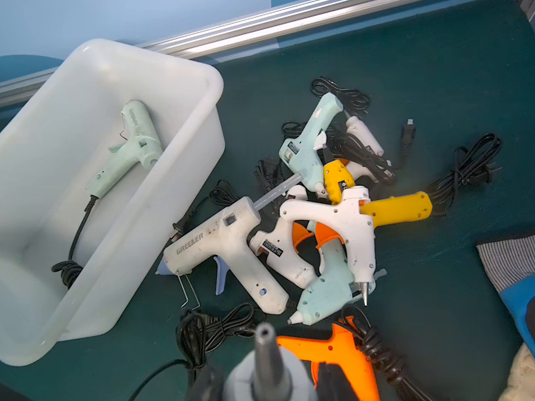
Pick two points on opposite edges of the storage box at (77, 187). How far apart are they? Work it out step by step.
Real size ≈ 30.4 cm
Opposite edges: (8, 124), (155, 257)
Apparent size = sqrt((155 - 8)^2 + (257 - 124)^2) = 198 px
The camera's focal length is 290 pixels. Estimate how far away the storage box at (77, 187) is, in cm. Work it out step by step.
Distance = focal length * real size / apparent size = 290 * 30.4 / 198 = 44.5 cm
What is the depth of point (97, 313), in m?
0.343
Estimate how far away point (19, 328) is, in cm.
31.9
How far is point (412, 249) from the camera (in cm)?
36.5
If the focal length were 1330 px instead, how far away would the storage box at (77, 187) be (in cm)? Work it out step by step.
Distance = focal length * real size / apparent size = 1330 * 30.4 / 198 = 204.2 cm
